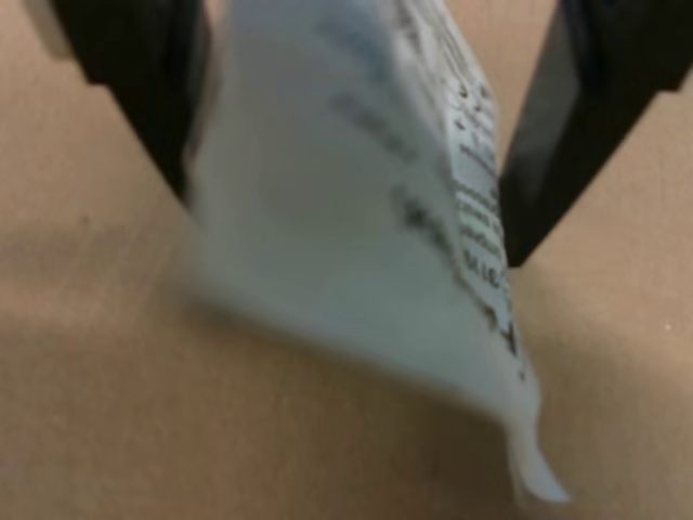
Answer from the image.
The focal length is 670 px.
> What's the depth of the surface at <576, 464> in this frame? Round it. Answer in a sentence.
It's 10 cm away.
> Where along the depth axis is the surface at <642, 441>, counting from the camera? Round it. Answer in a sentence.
I'd say 11 cm.
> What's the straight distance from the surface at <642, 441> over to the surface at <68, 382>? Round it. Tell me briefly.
Roughly 9 cm.
